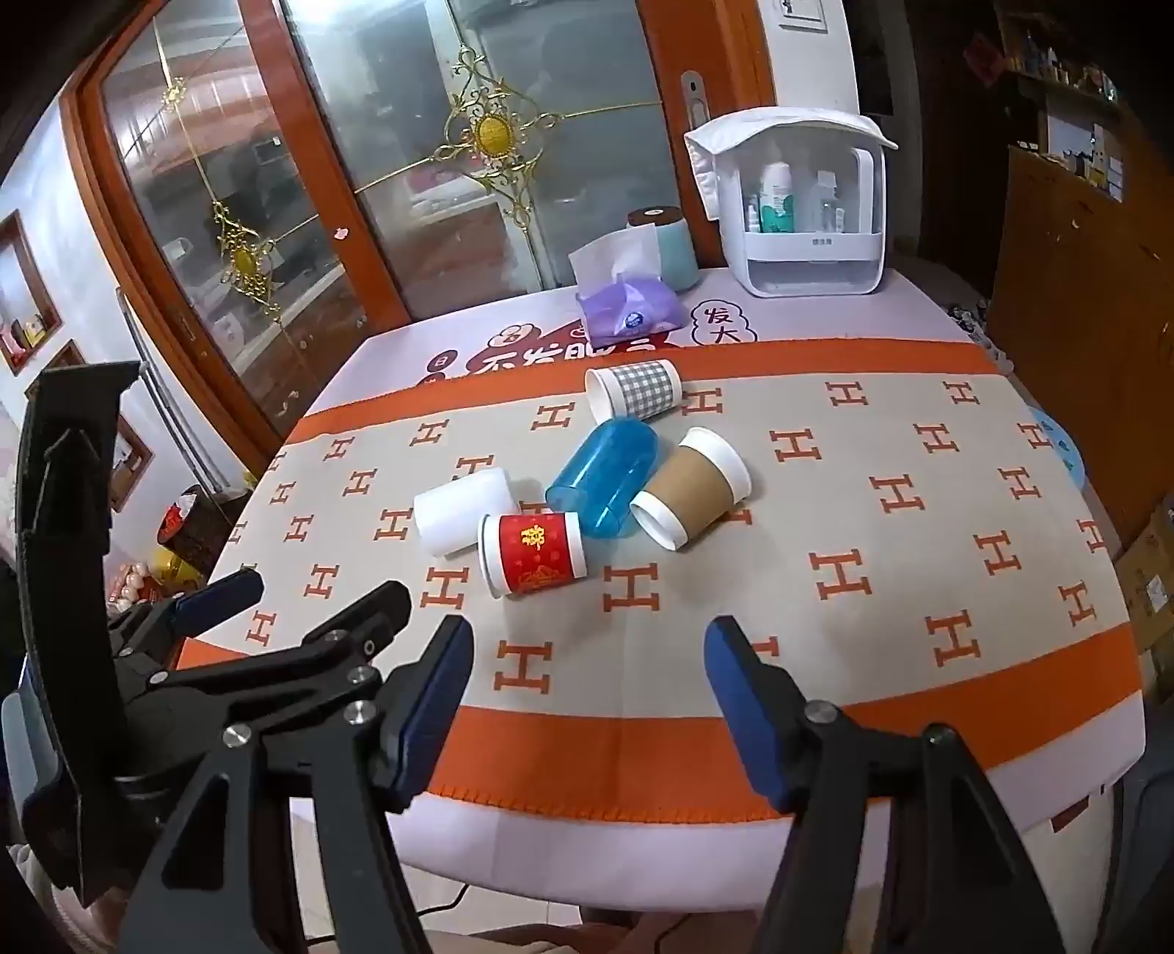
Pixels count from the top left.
Q: If you packed items into a bag while scanning the picture left to right, would the white cup at pixel (450, 511) go in after the purple tissue pack?
A: no
Q: Which way would a fan aimed from the white cup at pixel (450, 511) at the purple tissue pack push the air, left or right as seen by the camera?
A: right
Q: If the purple tissue pack were perfectly sharp in this shot, would any blur on the white cup at pixel (450, 511) come from it being in front of the focus or behind the focus?
A: in front of the focus
Q: With two side-by-side cameras at this spot, which would have the smaller pixel offset between views: the purple tissue pack or the blue plastic cup at pixel (609, 468)?
A: the purple tissue pack
Q: Would a line sliding down from the top of the photo reach the purple tissue pack before the blue plastic cup at pixel (609, 468)?
A: yes
